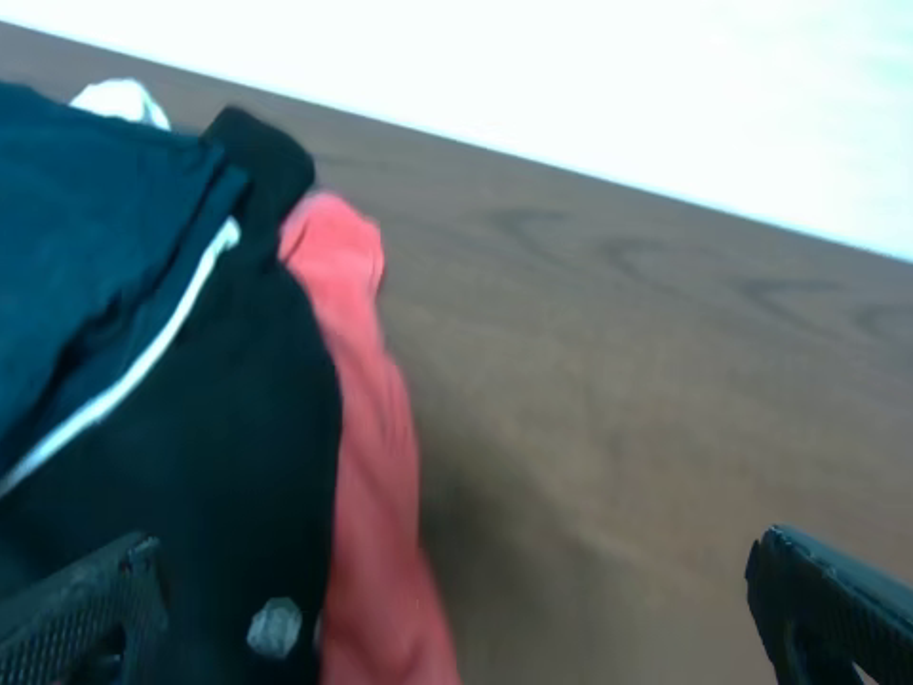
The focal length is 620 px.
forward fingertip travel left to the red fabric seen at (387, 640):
9.9 centimetres
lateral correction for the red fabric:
left by 2.9 centimetres
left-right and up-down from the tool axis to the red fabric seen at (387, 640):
left by 2.9 centimetres and down by 14.3 centimetres
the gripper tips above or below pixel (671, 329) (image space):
below
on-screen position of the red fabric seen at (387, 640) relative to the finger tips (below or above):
below
